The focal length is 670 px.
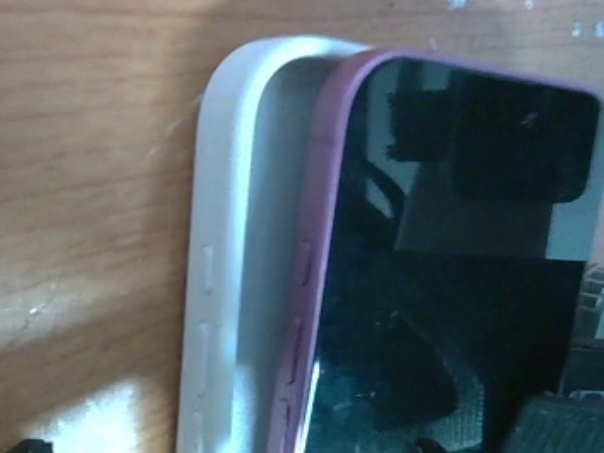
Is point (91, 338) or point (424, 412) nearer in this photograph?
point (91, 338)

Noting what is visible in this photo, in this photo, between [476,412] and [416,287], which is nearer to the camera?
[416,287]

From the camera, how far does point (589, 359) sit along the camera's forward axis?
0.526ft

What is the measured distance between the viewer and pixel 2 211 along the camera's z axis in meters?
0.084

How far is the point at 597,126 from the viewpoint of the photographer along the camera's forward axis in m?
0.137

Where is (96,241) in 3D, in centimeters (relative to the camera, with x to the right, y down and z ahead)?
(-3.0, 0.2, 9.4)

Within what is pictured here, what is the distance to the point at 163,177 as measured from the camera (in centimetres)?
10.1

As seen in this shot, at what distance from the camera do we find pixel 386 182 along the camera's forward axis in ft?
0.350

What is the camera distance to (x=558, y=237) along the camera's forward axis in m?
0.140

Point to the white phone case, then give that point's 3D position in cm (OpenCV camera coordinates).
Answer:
(223,335), at (-1.2, 1.6, 10.0)

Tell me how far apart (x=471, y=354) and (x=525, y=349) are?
1.7cm

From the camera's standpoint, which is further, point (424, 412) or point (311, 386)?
point (424, 412)

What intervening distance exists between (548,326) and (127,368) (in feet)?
0.292

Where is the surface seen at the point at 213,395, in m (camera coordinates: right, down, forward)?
(-0.014, 0.026, 0.102)

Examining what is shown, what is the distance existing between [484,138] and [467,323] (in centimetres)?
3.4

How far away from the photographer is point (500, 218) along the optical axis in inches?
4.98

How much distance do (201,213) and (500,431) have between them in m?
0.083

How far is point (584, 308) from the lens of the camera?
0.192 m
